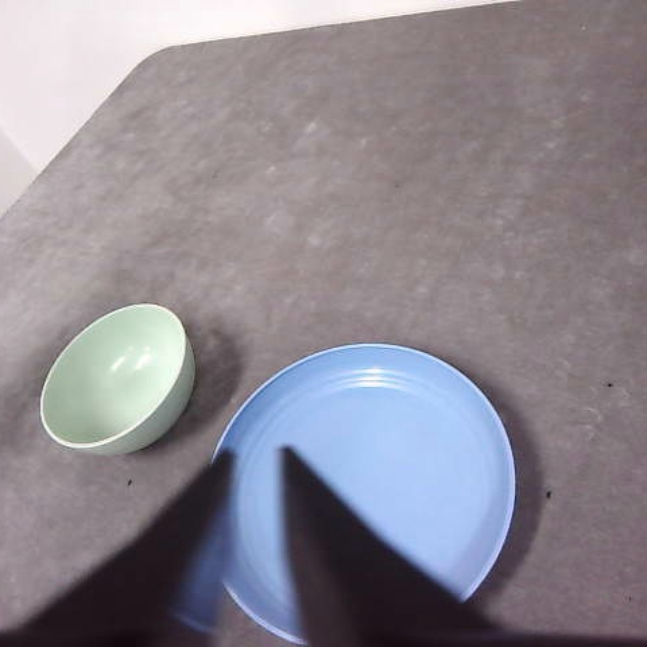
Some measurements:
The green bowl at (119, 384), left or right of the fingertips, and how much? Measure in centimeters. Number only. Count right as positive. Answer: -12.4
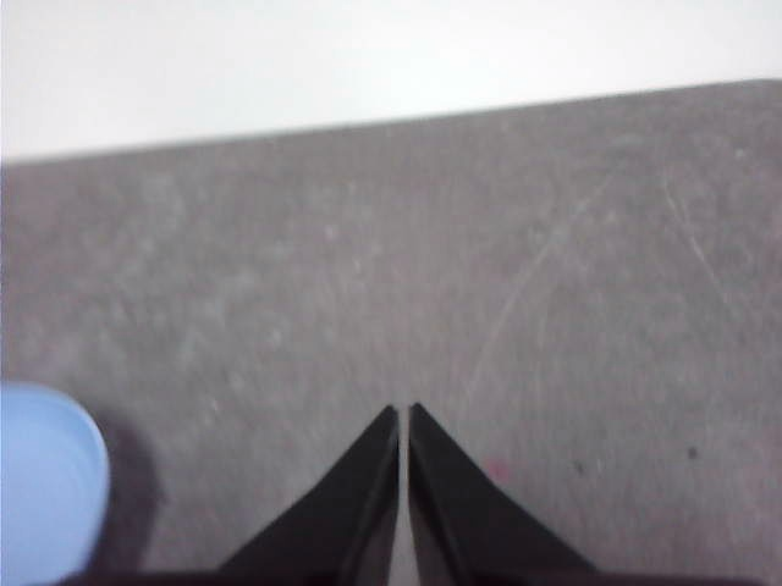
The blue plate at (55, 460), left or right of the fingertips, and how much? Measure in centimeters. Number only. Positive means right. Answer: -17.4
